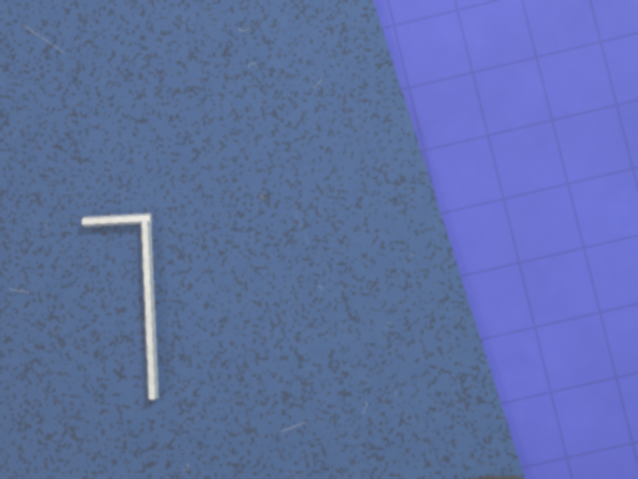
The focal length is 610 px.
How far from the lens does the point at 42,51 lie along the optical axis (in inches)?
8.58

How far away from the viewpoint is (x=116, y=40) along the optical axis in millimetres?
217

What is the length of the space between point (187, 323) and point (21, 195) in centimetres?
7.4

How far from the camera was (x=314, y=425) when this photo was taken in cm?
21.1

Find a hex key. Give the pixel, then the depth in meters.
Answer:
[147,285], 0.211 meters

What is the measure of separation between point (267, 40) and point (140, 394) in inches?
5.17

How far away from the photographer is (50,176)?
0.22 meters

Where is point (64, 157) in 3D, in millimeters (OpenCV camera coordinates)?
(-90, -29, 216)

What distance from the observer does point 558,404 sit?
8.25 inches

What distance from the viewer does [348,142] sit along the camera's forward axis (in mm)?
213

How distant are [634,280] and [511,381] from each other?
2.15 inches

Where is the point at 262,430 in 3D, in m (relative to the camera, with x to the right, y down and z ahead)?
(-0.020, 0.066, 0.211)

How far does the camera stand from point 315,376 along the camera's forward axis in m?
0.21

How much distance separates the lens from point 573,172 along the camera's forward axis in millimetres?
212

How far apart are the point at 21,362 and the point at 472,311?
0.16 meters
